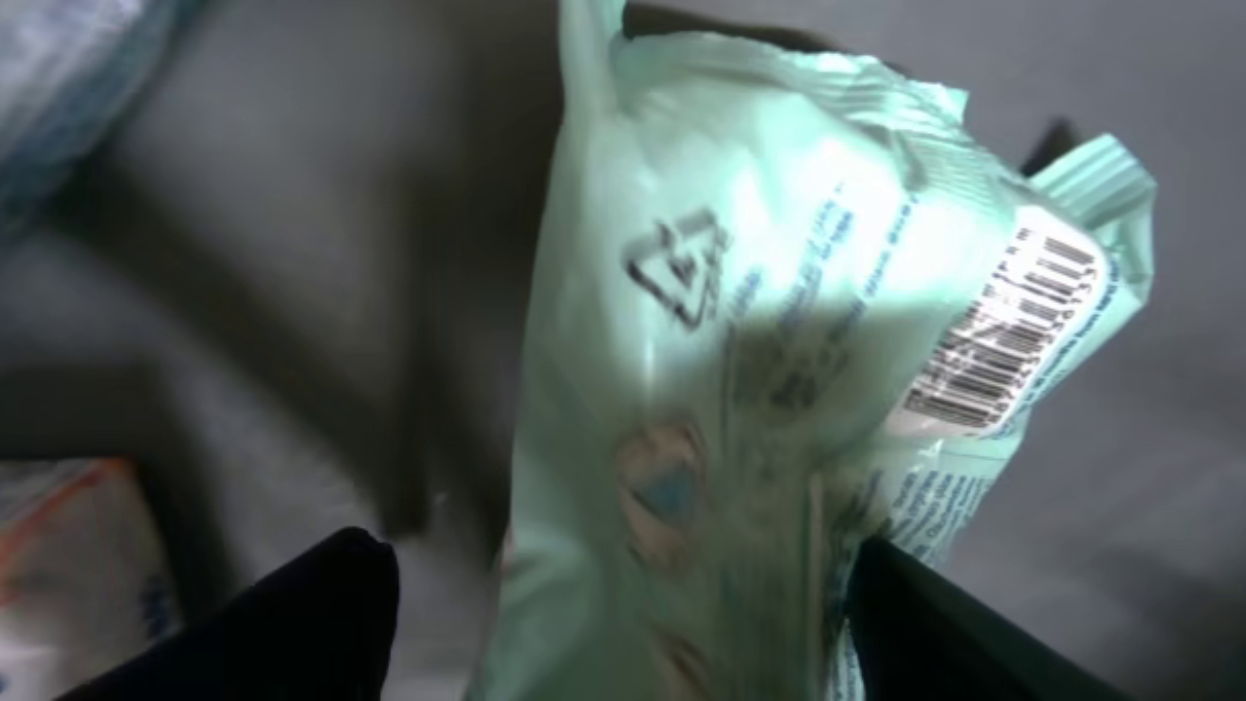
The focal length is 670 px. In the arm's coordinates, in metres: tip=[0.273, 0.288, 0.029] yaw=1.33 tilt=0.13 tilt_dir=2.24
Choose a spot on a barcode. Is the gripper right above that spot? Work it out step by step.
Barcode: at (1008, 321)
Spot straight below the gripper: (612, 569)
Gap right in the picture ≈ 0.046 m
Gap up in the picture ≈ 0.039 m
Picture right, in the arm's axes = (cos(yaw), sin(yaw)) = (cos(1.33), sin(1.33)) = (0.238, 0.971)
Picture up, in the arm's axes = (-sin(yaw), cos(yaw)) = (-0.971, 0.238)
Move = gap right · picture right + gap up · picture up = 0.046 · (0.238, 0.971) + 0.039 · (-0.971, 0.238) = (-0.027, 0.054) m
Goal = tip + move = (0.273, 0.288) + (-0.027, 0.054) = (0.246, 0.342) m
Distance to move = √((-0.027)² + 0.054²) = 0.060 m
Lined up (within 0.02 m)? 0.060 ≥ 0.02, so no
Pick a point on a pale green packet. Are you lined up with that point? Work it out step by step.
Pale green packet: at (759, 313)
Spot straight below the gripper: (612, 569)
Gap right in the picture ≈ 0.016 m
Gap up in the picture ≈ 0.041 m
Picture right, in the arm's axes = (cos(yaw), sin(yaw)) = (cos(1.33), sin(1.33)) = (0.238, 0.971)
Picture up, in the arm's axes = (-sin(yaw), cos(yaw)) = (-0.971, 0.238)
Move = gap right · picture right + gap up · picture up = 0.016 · (0.238, 0.971) + 0.041 · (-0.971, 0.238) = (-0.036, 0.025) m
Goal = tip + move = (0.273, 0.288) + (-0.036, 0.025) = (0.237, 0.313) m
Distance to move = √((-0.036)² + 0.025²) = 0.044 m
Lined up (within 0.02 m)? 0.044 ≥ 0.02, so no
